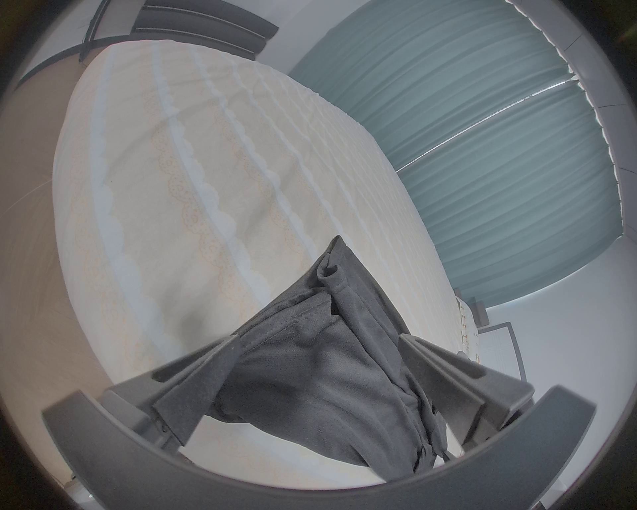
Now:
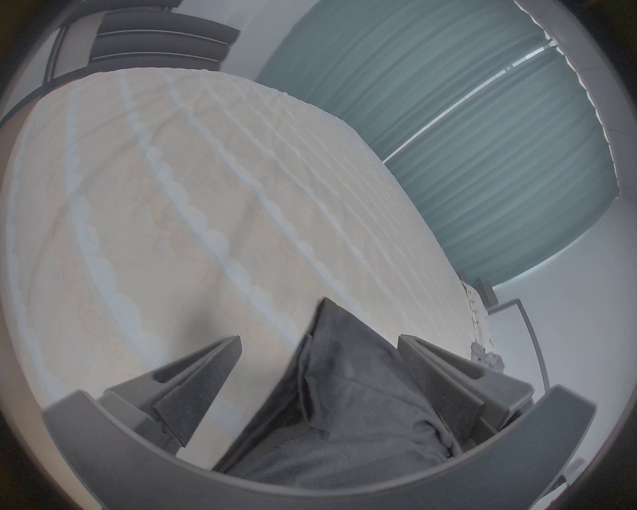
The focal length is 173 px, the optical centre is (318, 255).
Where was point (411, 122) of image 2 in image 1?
[427, 138]
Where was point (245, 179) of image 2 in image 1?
[289, 149]
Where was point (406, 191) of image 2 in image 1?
[414, 203]
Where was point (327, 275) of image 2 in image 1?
[339, 228]
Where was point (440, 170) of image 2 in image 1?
[448, 187]
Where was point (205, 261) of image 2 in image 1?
[263, 186]
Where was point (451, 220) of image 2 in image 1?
[453, 236]
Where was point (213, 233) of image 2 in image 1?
[268, 173]
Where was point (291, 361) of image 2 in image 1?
[309, 270]
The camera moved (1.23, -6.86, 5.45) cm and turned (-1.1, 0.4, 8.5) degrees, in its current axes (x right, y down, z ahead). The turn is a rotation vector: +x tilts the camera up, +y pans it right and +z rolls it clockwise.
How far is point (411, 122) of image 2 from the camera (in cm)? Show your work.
Same point in image 1: (427, 138)
Lens distortion: too large to triangulate
Estimated depth ≈ 104.4 cm
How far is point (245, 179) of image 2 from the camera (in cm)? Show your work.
Same point in image 1: (289, 149)
Lens distortion: too large to triangulate
Estimated depth ≈ 16.7 cm
